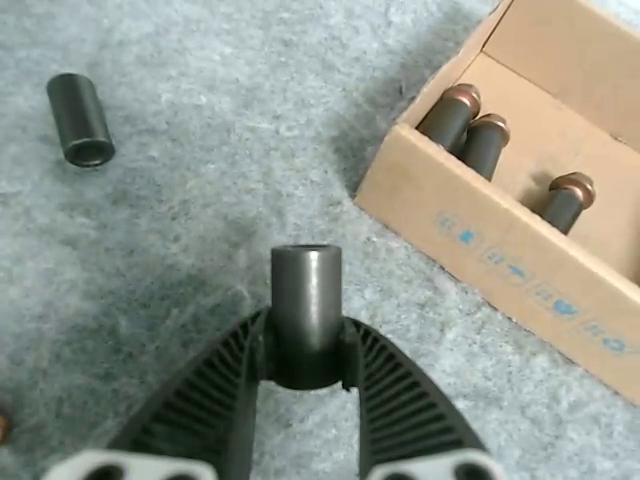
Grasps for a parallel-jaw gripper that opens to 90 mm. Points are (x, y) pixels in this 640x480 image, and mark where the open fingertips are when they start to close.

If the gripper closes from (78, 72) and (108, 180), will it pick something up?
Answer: Yes

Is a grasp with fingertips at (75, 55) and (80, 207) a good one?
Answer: Yes

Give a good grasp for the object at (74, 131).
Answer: [[24, 134], [135, 117]]

